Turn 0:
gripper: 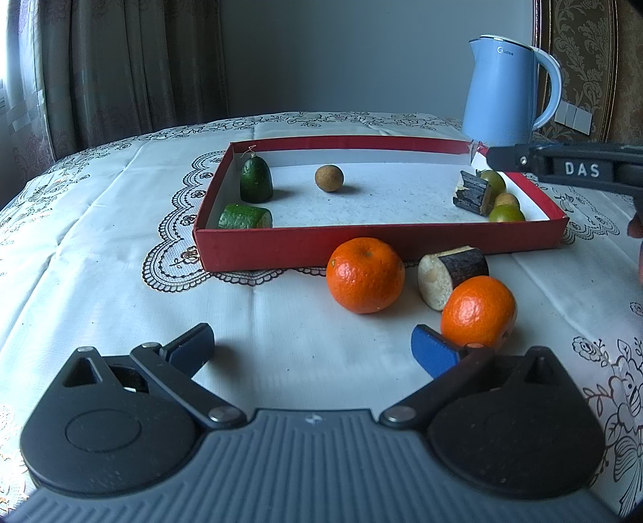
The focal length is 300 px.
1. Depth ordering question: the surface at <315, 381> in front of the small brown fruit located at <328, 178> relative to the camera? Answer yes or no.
yes
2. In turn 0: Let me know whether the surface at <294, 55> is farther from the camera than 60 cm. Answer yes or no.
yes
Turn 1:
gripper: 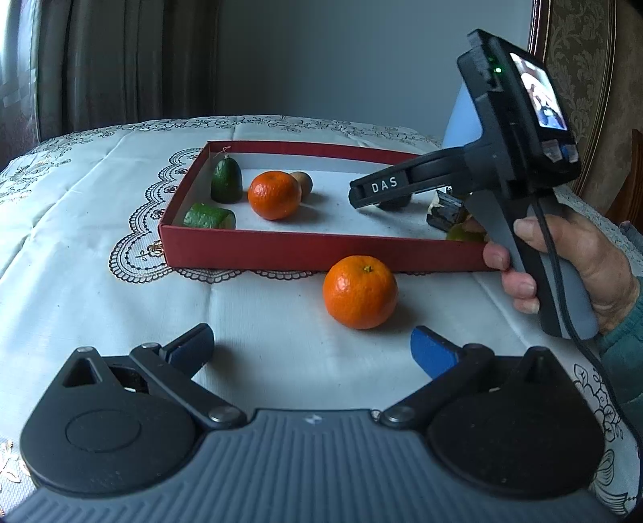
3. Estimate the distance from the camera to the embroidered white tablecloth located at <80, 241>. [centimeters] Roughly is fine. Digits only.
20
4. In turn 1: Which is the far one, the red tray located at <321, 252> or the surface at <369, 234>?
surface at <369, 234>
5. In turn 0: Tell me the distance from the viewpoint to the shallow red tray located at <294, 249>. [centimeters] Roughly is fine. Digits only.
19
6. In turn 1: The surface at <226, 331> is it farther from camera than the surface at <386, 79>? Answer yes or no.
no
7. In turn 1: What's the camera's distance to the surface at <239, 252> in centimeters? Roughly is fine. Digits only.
19
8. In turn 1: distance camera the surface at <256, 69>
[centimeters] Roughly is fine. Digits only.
107
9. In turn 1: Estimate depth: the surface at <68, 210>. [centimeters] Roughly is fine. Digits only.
23
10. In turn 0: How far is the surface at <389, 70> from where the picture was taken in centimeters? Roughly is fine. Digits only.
102
